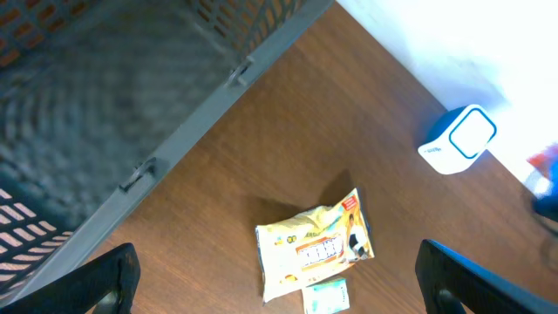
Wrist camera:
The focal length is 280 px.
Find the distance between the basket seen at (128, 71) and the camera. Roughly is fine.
43 centimetres

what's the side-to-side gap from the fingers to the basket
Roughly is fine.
23 centimetres left

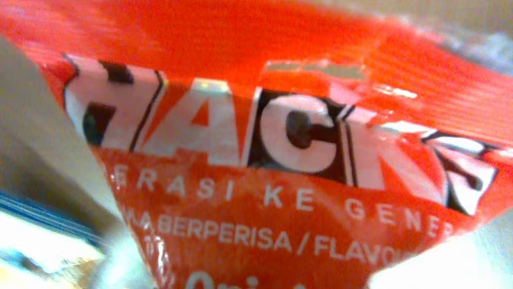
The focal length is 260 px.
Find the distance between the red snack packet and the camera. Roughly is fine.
19 centimetres

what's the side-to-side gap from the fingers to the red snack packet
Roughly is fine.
8 centimetres right

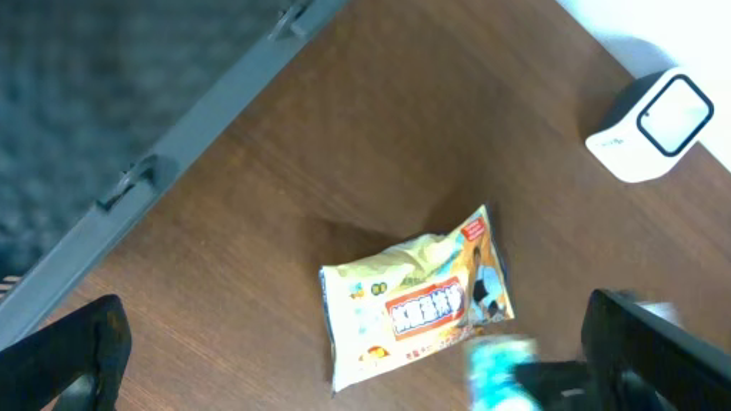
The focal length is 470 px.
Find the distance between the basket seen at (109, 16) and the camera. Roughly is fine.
43 centimetres

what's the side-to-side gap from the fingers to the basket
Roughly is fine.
23 centimetres left

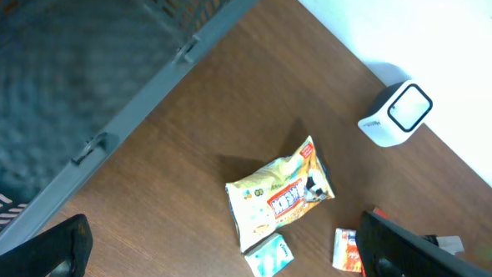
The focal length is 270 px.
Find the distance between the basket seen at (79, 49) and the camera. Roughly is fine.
42 centimetres

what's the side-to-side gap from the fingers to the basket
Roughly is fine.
23 centimetres left

